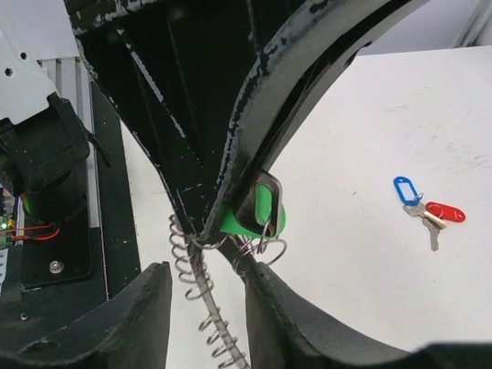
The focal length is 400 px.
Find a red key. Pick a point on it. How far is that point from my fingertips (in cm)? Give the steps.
Where the fingertips would meet: at (207, 271), depth: about 14.9 cm
Red key: at (447, 212), depth: about 47.8 cm
Forward = object depth - fingertip depth = 47.8 - 14.9 = 32.9 cm
Right of the fingertips: about 28.8 cm
Down from the fingertips: about -3.2 cm
Straight-line distance = sqrt(forward^2 + right^2 + down^2) = sqrt(32.9^2 + 28.8^2 + (-3.2)^2) = 43.8 cm
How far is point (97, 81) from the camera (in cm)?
12.2
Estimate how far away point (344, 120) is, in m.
0.579
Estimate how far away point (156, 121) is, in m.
0.131
